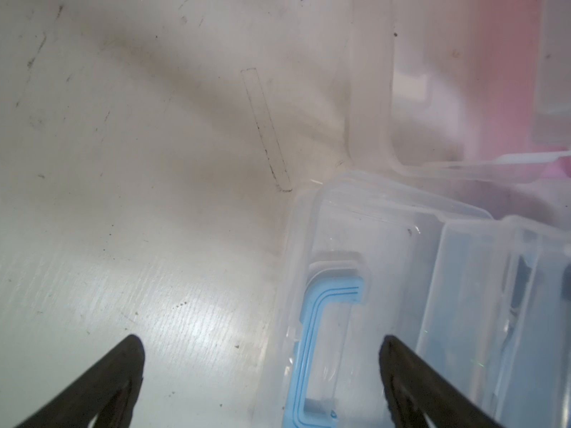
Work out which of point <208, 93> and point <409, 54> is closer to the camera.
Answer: Point <208, 93>
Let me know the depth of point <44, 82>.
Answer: 12.9 cm
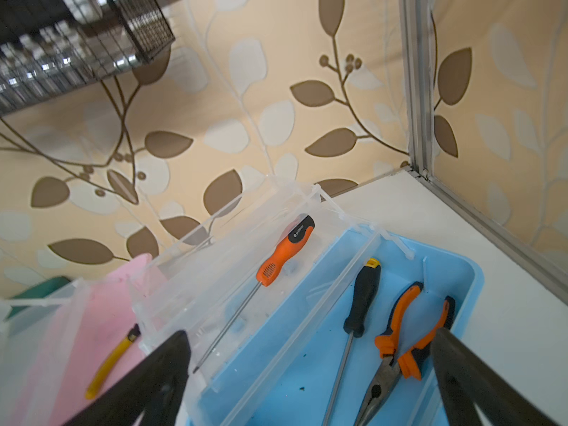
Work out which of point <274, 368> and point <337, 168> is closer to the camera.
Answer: Point <274, 368>
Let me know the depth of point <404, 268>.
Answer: 29.4 cm
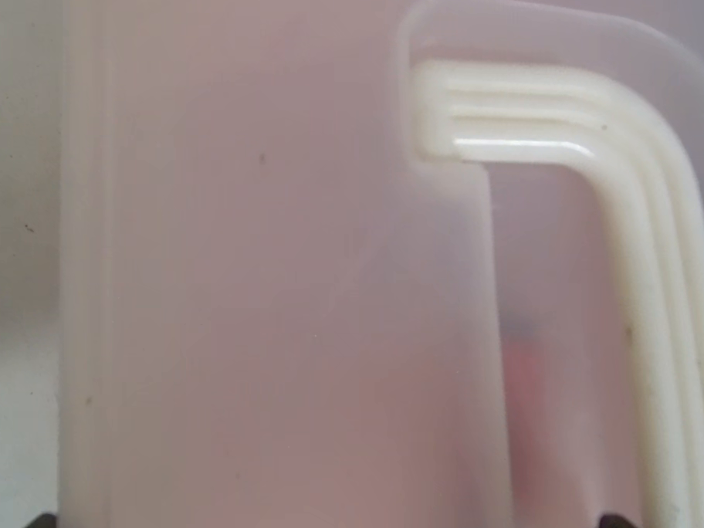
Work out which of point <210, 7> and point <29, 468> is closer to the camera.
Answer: Point <210, 7>
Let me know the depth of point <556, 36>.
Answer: 9.7 cm
